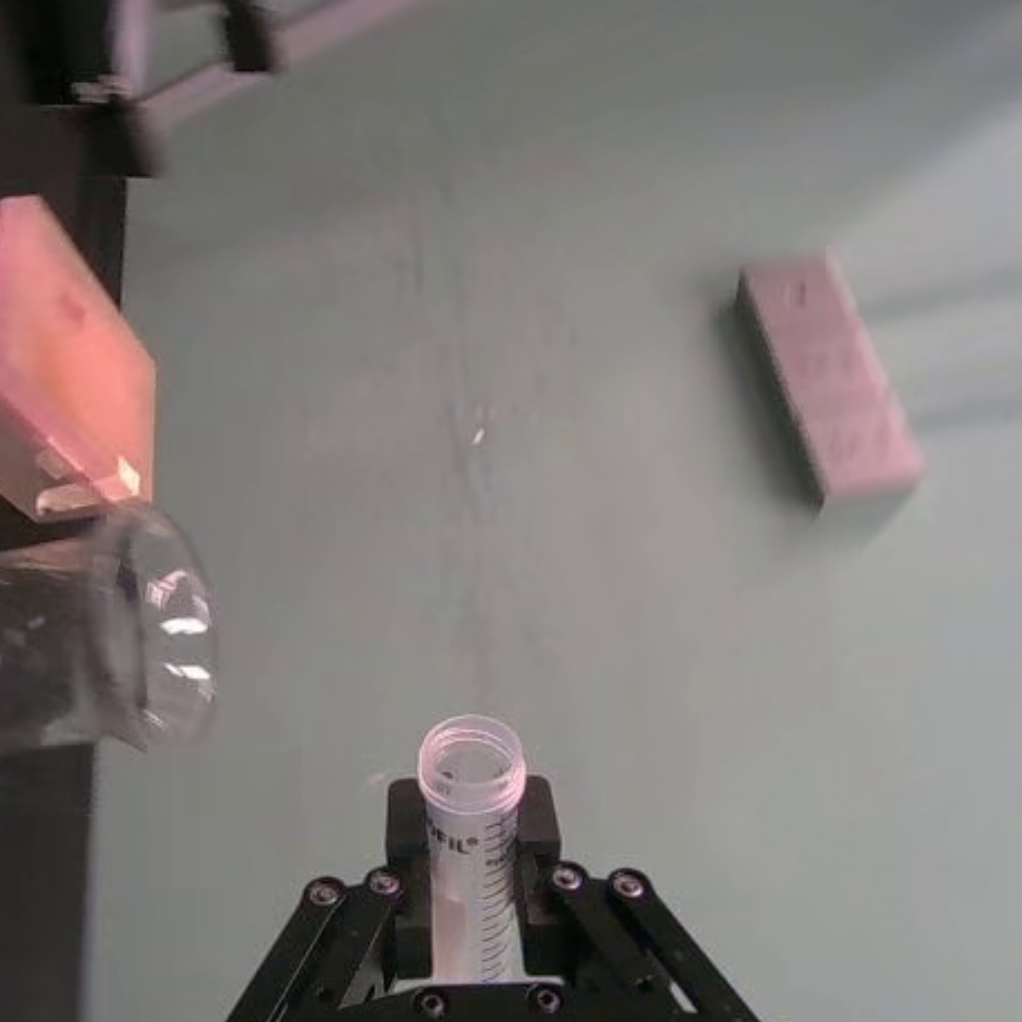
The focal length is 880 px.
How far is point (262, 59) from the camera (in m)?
0.29
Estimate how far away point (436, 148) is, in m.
1.04
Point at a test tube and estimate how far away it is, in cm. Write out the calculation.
Position in the image: (471, 842)
Edge pixels: (429, 847), (516, 847)
Span in the image = 516 - 429 = 87 px
Physical span ≈ 1.5 cm
Distance from the camera = focal length · physical span / span in the image = 880 · 1.5 / 87 = 15.2 cm
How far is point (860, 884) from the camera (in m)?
0.66
